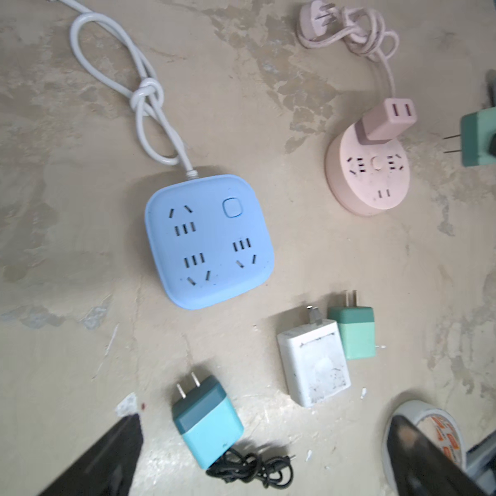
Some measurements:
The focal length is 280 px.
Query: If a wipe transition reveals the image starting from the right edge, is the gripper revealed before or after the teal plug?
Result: Before.
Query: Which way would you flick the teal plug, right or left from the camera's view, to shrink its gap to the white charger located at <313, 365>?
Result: Right.
